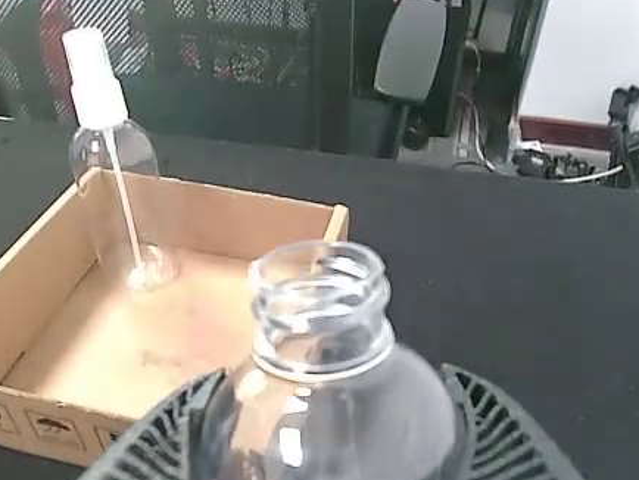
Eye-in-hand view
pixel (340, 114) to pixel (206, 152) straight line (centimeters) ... 26.3
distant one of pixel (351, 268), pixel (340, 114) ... pixel (340, 114)
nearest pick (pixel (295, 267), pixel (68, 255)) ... pixel (295, 267)
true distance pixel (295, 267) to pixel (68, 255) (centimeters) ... 29.8
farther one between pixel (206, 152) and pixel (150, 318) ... pixel (206, 152)
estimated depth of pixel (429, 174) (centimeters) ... 45.7
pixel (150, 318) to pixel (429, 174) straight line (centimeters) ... 21.0
